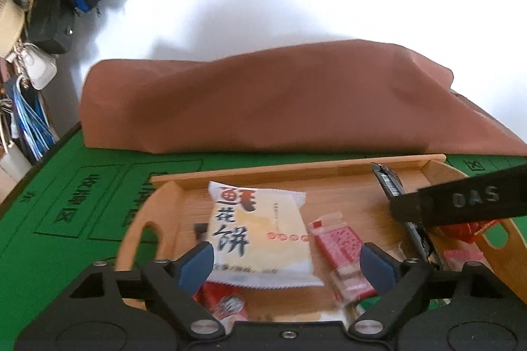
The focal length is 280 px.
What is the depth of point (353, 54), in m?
0.445
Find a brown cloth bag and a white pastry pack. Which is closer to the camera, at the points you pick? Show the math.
Brown cloth bag: pixel (290, 100), depth: about 41.5 cm
White pastry pack: pixel (258, 238), depth: about 21.9 cm
Compare the depths: 21.9 < 41.5
Closer to the camera: white pastry pack
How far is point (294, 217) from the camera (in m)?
0.247
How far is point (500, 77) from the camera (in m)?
0.790
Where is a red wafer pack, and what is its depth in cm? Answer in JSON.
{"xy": [343, 253], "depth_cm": 22.6}
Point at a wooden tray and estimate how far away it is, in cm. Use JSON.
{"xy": [290, 171], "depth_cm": 33.1}
